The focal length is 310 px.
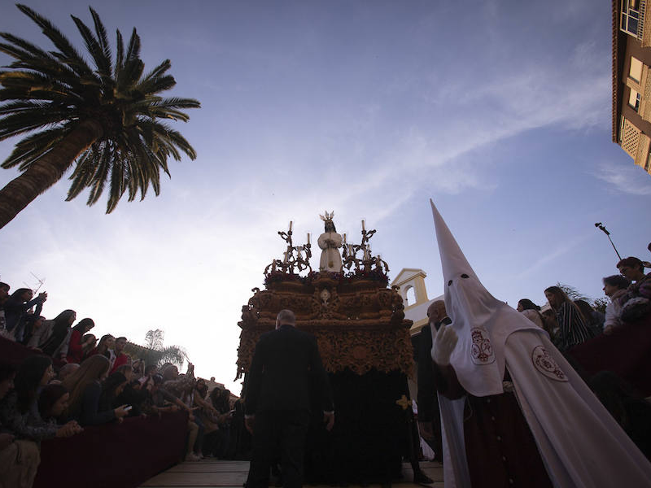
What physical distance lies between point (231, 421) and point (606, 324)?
8078 mm

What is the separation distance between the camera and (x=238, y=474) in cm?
515

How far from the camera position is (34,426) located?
9.47 ft

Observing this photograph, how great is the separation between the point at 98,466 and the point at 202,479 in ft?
5.71

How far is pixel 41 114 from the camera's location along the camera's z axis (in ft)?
33.9

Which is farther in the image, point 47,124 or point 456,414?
point 47,124

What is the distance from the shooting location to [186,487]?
4.28 meters

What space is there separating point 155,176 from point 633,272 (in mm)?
14899

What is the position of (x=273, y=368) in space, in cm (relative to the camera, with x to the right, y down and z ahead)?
(-59, 141, 351)

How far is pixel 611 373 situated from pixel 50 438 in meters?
5.49

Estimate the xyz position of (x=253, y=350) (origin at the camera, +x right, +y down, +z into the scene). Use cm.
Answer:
(-121, 178, 519)

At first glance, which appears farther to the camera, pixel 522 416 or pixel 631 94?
pixel 631 94

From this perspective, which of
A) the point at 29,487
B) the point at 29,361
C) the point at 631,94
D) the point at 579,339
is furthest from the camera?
the point at 631,94

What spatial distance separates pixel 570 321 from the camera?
4563mm

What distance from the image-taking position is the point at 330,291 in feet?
19.5

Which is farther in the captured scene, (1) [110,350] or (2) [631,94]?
(2) [631,94]

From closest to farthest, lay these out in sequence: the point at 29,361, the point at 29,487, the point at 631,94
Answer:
the point at 29,487, the point at 29,361, the point at 631,94

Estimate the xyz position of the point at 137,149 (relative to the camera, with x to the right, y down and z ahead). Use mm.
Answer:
(-7350, -3693, 12006)

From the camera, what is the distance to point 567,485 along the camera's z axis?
94.8 inches

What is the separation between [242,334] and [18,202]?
7859 mm

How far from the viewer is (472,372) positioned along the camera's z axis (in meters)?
2.87

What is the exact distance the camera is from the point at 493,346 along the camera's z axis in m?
2.92

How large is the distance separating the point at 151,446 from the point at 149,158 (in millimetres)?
11121
